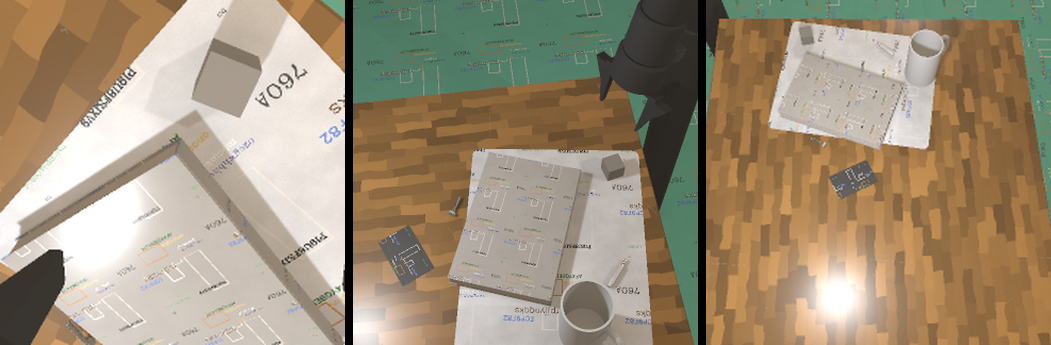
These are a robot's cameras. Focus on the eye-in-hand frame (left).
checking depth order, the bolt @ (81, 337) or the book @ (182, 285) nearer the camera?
The nearer one is the book.
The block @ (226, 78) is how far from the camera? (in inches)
It's about 7.7 inches away.
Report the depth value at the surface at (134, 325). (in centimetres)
I'd say 31.6 centimetres.
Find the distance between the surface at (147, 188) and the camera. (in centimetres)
Close to 24.7 centimetres.
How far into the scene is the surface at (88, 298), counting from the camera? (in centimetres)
It's 30.6 centimetres away.
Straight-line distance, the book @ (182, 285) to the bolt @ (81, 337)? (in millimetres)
That's roughly 121 millimetres.
